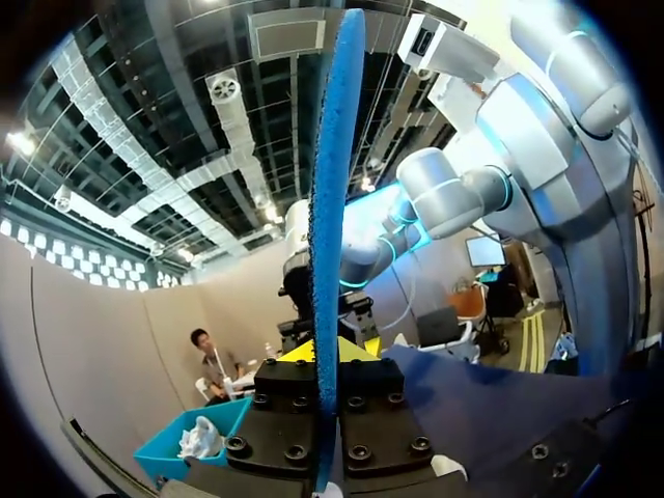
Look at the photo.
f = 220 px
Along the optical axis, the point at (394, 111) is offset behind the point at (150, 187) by 2.9 ft.
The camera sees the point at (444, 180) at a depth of 1.2 ft.
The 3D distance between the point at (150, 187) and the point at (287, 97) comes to 13.3 ft.
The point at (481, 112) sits 1.1 ft from the camera.
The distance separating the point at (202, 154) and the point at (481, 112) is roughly 19.6 ft.
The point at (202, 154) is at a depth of 14.8 ft.
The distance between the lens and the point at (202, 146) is 14.3 ft.
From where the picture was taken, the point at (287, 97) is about 13.7 ft away.
